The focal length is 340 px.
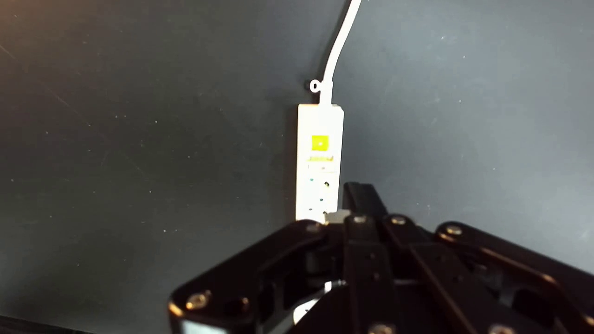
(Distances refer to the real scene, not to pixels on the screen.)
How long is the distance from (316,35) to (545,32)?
0.882 feet

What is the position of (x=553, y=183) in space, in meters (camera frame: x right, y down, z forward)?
(0.355, 0.021, 0.475)

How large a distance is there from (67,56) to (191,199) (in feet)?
0.708

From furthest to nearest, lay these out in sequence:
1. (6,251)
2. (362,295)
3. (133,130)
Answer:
(6,251) → (133,130) → (362,295)

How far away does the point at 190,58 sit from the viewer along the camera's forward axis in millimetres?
390

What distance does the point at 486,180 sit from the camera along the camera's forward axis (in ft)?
1.535

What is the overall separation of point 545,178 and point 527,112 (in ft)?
0.344

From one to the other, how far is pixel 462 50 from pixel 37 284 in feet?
2.141

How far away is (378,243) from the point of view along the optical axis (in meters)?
0.106

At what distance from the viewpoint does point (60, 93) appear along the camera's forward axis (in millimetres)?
395

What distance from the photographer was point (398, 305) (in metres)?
0.077

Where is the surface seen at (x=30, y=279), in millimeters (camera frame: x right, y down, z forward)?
(-383, 159, 488)

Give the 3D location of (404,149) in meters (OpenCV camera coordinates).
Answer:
(0.138, -0.025, 0.444)

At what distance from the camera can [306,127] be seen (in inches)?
15.36

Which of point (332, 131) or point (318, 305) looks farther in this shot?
point (332, 131)

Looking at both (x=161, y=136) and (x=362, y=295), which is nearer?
(x=362, y=295)

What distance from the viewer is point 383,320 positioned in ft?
0.234

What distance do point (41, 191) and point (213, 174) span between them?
22.1 cm

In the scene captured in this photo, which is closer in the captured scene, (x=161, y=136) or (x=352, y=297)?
(x=352, y=297)

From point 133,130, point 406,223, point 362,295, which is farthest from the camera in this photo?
point 133,130

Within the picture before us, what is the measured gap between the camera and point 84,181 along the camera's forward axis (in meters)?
0.436

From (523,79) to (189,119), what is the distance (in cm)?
41.2

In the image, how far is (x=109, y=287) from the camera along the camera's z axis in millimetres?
500
